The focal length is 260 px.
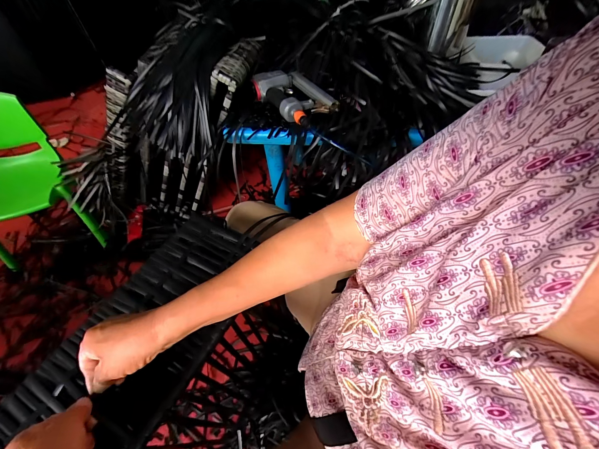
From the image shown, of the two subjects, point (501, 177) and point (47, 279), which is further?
point (47, 279)

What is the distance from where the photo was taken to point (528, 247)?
0.504 ft

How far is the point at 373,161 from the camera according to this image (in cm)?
62.7

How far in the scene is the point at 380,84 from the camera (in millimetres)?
650

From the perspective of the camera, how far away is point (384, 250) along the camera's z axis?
273 mm

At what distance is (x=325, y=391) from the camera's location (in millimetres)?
324

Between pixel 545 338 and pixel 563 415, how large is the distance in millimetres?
37

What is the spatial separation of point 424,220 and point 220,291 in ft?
0.728

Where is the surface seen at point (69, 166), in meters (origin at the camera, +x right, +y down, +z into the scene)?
(-0.783, -0.198, 0.896)

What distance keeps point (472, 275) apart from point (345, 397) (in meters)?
0.175

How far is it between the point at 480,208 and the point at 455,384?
12.1 centimetres

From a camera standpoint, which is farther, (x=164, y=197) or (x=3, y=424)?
(x=164, y=197)

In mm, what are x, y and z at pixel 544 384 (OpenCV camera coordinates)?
(123, 80, 132)

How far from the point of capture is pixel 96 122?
182.1 centimetres

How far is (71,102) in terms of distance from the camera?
179.4 cm

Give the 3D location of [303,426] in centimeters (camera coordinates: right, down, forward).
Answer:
(0.7, 31.9, 41.5)

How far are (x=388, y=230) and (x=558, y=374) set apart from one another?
165 millimetres

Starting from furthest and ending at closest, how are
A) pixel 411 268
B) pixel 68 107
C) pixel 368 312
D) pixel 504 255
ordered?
pixel 68 107 → pixel 368 312 → pixel 411 268 → pixel 504 255

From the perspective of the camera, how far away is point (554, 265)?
0.452ft

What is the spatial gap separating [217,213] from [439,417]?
1114mm

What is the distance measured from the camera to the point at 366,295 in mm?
281

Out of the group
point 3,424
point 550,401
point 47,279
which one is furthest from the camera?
point 47,279

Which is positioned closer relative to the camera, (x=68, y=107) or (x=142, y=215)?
(x=142, y=215)
